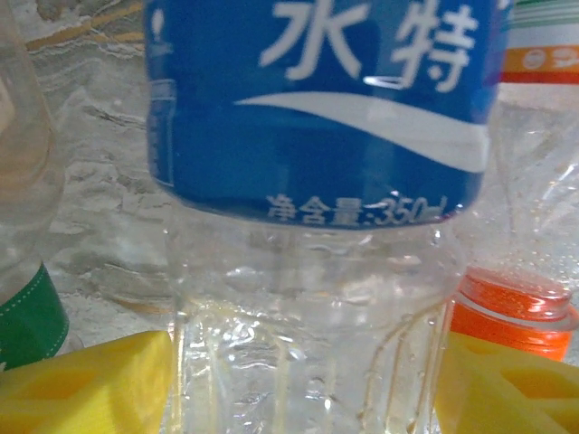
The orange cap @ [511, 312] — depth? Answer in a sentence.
Measured from the camera, the orange cap @ [511, 312] is 3.2 in away.
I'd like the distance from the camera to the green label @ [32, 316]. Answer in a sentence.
The distance between the camera and the green label @ [32, 316] comes out to 3.0 in.
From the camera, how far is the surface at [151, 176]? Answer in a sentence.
In this image, the depth of the surface at [151, 176] is roughly 3.9 in.
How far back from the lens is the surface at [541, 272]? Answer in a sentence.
The picture puts the surface at [541, 272] at a depth of 5.2 in.
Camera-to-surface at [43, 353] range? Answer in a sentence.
The depth of the surface at [43, 353] is 3.0 in.
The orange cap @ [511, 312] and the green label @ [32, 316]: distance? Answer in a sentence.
The orange cap @ [511, 312] and the green label @ [32, 316] are 4.3 in apart.
